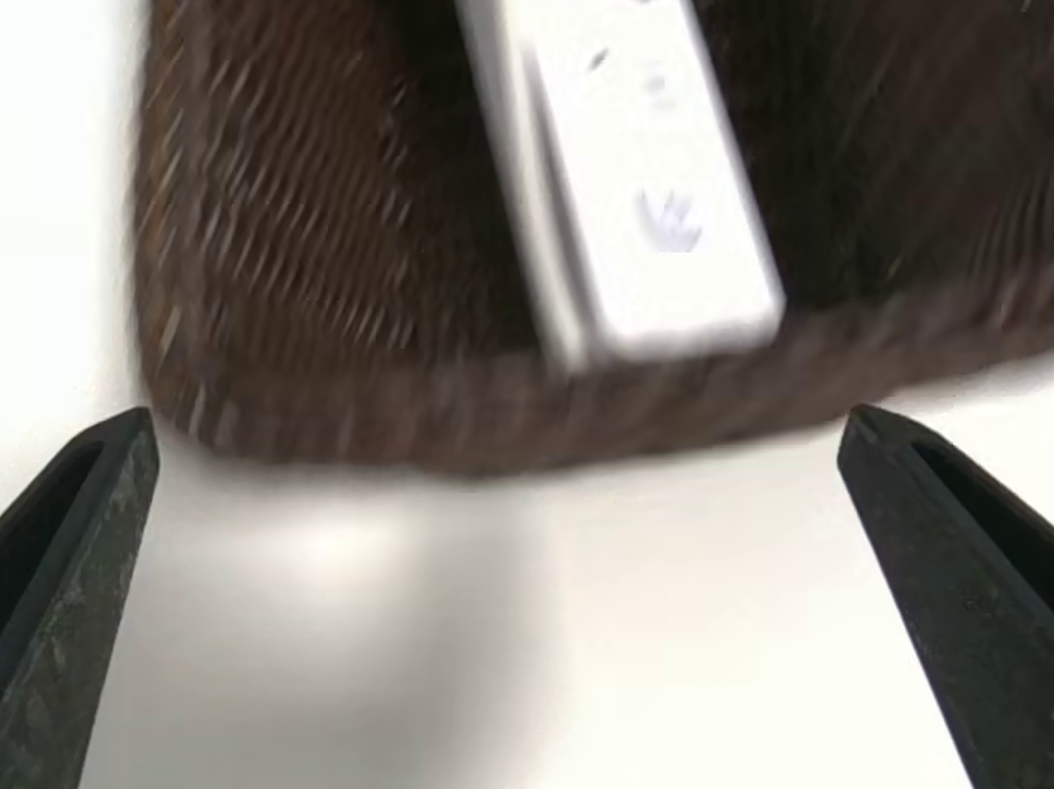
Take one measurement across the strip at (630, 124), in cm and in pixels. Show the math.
True span ≈ 5.8 cm
Endpoints: (493, 151), (724, 106)
Span in pixels = sqrt((724 - 493)^2 + (151 - 106)^2) = 235 px
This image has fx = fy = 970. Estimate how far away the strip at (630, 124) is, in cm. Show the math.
Depth = focal length * true span / span in pixels = 970 * 5.8 / 235 = 23.9 cm
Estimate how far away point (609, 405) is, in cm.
16.8
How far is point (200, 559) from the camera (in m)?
0.300
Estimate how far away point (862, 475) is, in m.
0.119
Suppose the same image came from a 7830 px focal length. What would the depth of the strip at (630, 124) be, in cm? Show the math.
Depth = focal length * true span / span in pixels = 7830 * 5.8 / 235 = 193.3 cm
